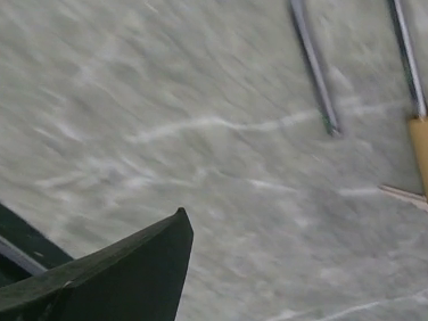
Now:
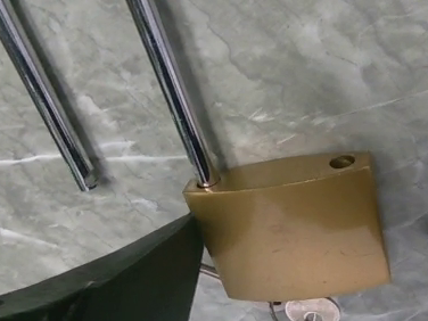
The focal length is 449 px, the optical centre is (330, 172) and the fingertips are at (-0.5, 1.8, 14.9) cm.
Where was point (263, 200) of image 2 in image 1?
out of view
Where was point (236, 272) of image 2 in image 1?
out of view
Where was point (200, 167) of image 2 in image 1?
[417, 105]
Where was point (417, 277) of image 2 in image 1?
out of view
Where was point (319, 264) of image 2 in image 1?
out of view
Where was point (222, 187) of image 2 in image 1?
out of view
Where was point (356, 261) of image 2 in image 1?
out of view
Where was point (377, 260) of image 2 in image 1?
out of view
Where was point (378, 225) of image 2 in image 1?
out of view
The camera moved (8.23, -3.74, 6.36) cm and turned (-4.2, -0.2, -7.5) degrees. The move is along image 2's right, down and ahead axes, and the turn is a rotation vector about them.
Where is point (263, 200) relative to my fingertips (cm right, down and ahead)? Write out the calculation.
In image 1: out of view, so can't triangulate
Estimated depth ~ 12.9 cm
Right of the camera = (x - centre x) * depth / focal length = (263 - 330) * 12.9 / 449 = -1.9 cm
Down from the camera = (y - centre y) * depth / focal length = (200 - 172) * 12.9 / 449 = 0.8 cm
From the fingertips = (right, down, depth) - fingertips = (-1.9, 0.8, 12.9) - (-0.5, 1.8, 14.9) = (-1.4, -1.0, -2.0) cm
If I closed now, would that point be between the fingertips? no
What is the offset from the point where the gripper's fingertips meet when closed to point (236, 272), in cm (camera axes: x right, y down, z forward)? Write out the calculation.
In image 1: out of view, so can't triangulate
Estimated depth ~ 14.5 cm
Right of the camera = (x - centre x) * depth / focal length = (236 - 330) * 14.5 / 449 = -3.0 cm
Down from the camera = (y - centre y) * depth / focal length = (272 - 172) * 14.5 / 449 = 3.2 cm
From the fingertips = (right, down, depth) - fingertips = (-3.0, 3.2, 14.5) - (-0.5, 1.8, 14.9) = (-2.5, 1.4, -0.4) cm
If I closed now, would that point be between the fingertips? maybe
